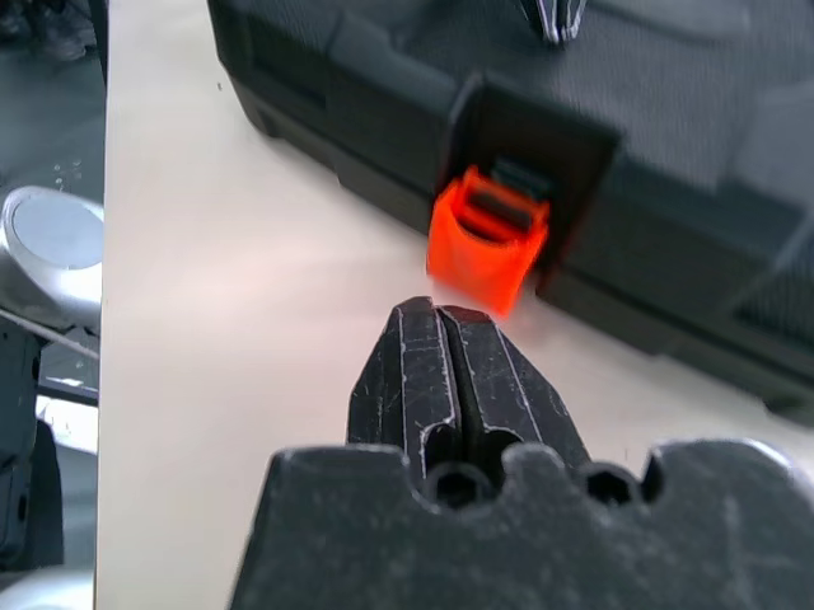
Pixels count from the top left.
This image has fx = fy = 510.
**Not the length, the width: how wide is the orange latch? [meters] Round it.**
~0.03m

**What's the z-distance of the orange latch from the camera? [meters] Round it.**
~0.14m

